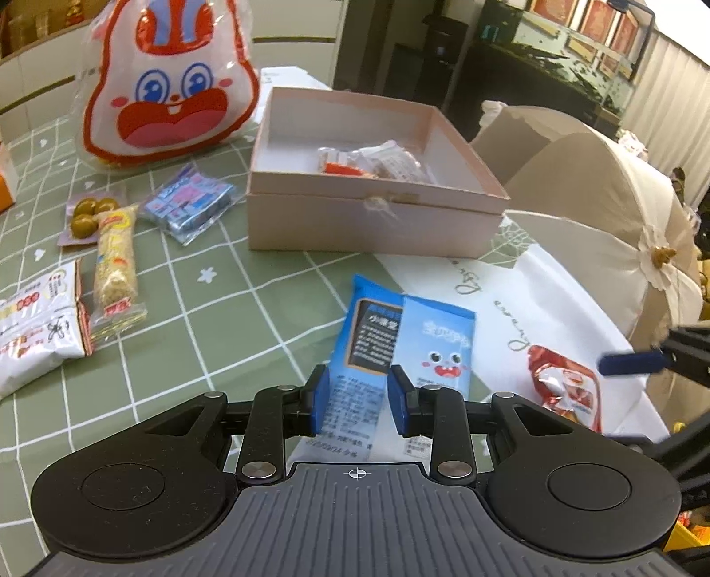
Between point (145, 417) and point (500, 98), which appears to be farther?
point (500, 98)

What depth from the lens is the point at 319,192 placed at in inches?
8.36

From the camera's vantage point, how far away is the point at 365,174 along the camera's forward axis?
0.30 metres

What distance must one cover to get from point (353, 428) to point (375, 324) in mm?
67

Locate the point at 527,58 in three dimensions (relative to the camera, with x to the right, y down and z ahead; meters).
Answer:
(1.016, -1.383, 1.394)

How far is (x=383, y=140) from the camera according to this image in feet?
1.23

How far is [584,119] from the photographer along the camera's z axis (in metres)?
1.25

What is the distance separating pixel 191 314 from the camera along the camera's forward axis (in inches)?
7.77

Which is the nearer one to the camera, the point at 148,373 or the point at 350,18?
the point at 148,373

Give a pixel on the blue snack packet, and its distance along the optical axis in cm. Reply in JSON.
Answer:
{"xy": [400, 351], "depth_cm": 19.1}

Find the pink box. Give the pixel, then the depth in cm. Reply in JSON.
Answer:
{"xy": [373, 222], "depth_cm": 23.8}

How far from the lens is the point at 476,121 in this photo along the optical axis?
6.112 feet

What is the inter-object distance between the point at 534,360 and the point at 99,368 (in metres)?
0.29

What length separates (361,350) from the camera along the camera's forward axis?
0.19m

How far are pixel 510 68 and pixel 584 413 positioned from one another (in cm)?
207.0

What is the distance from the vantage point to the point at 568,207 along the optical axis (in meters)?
0.43

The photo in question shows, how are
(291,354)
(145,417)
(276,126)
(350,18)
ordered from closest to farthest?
(145,417) < (291,354) < (276,126) < (350,18)

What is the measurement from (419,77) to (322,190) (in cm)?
206.2

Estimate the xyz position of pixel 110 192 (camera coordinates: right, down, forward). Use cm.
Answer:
(-24.6, -10.1, 25.6)
